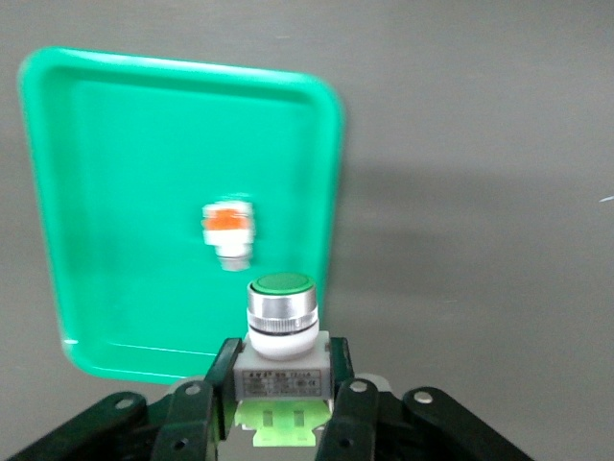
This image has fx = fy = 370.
[INFO] far object the green tray near 115,144 vs the light-green block near 283,423: the green tray
[INFO] farther object (pixel 151,375 | pixel 560,118): pixel 151,375
[INFO] pixel 573,172 distance from lens: 343 mm
[INFO] depth at pixel 468,74: 315 mm
[INFO] the orange block near 226,225 depth (from camera): 338 mm
